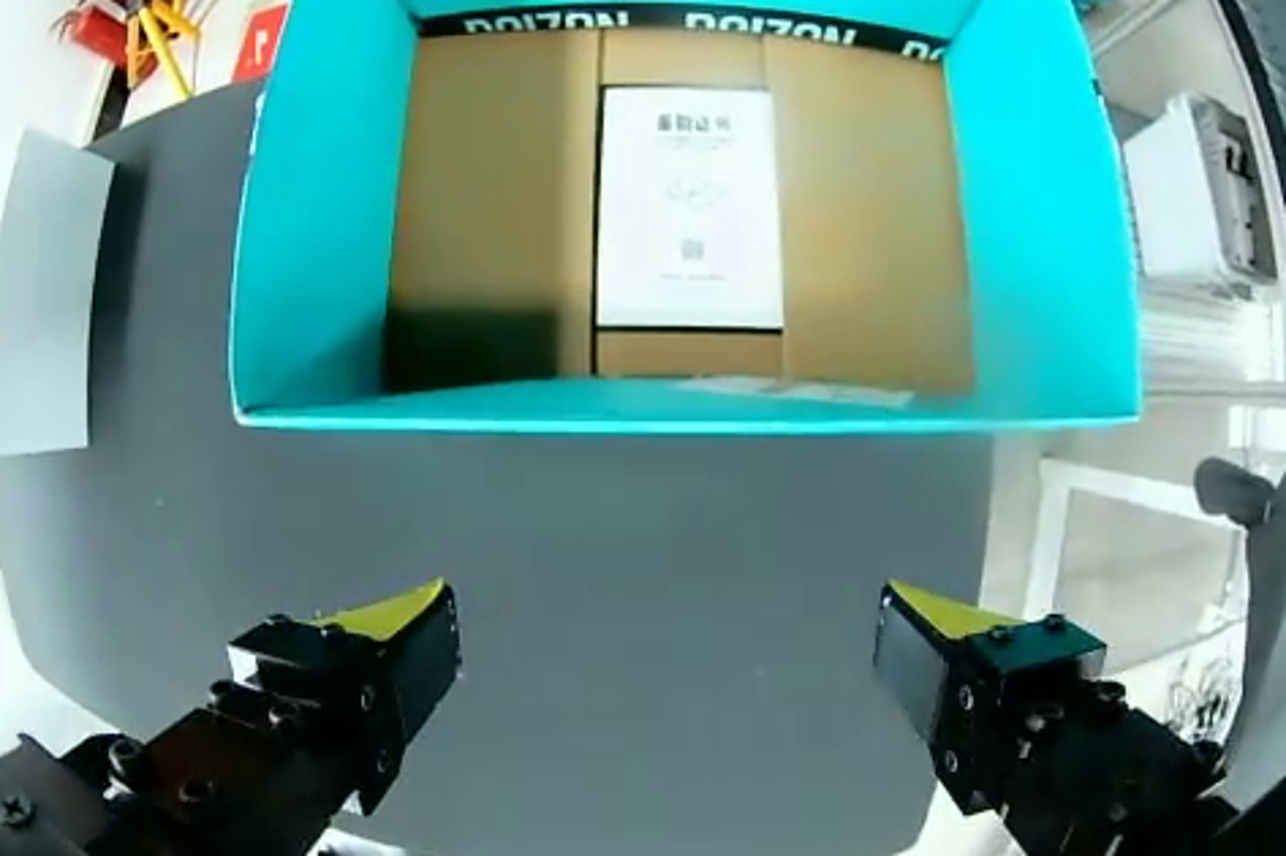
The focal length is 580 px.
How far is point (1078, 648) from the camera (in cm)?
6.7
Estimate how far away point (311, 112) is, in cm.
22.7
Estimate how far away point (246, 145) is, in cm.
34.2
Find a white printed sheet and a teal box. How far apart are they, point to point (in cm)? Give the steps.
White printed sheet: pixel (689, 207), depth ≈ 34.8 cm
Teal box: pixel (316, 158), depth ≈ 23.9 cm
Offset in the image plane ≈ 19.6 cm
Depth offset = 34.8 − 23.9 = 10.9 cm
Distance = √(offset in the image plane² + depth offset²) = √(19.6² + 10.9²) = 22.4 cm
